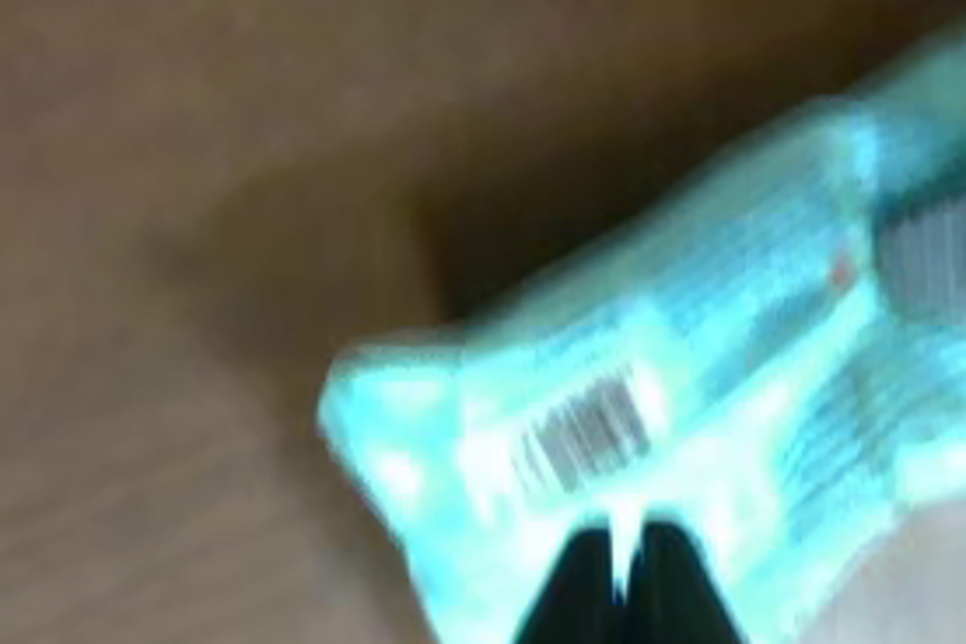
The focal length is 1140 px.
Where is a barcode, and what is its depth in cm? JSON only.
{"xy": [582, 439], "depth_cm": 16.0}
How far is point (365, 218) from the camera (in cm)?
17.1
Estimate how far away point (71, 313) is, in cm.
15.4
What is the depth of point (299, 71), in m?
0.164
